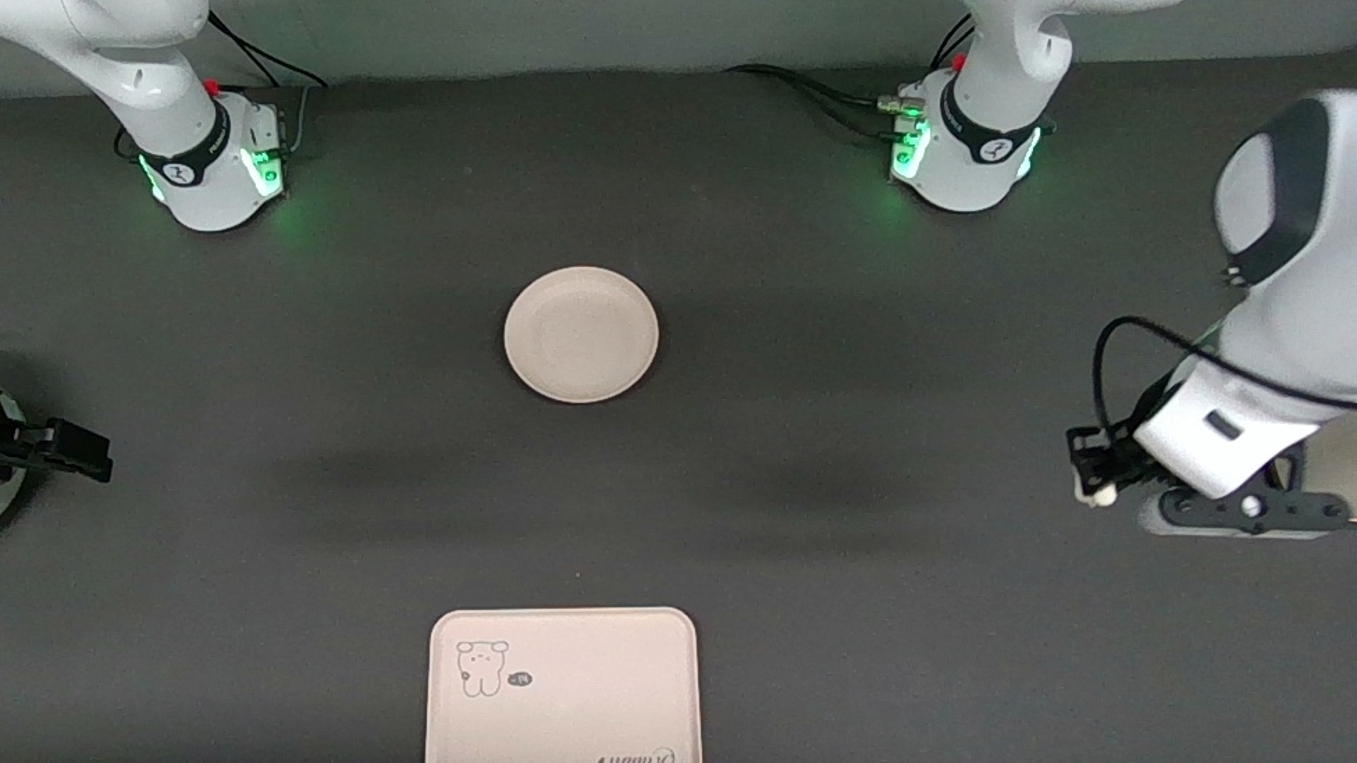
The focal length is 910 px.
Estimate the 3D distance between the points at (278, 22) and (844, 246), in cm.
84.7
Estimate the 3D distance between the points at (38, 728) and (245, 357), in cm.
50.7
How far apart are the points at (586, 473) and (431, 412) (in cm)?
21.5
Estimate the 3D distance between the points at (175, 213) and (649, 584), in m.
0.825
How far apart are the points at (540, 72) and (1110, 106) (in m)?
0.810
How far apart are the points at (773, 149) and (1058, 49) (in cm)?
36.7
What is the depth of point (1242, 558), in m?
1.042
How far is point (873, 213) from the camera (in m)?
1.232
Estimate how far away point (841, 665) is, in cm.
102.2
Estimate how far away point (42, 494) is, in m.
1.141
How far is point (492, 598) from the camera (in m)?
1.071
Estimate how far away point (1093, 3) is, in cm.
92.2
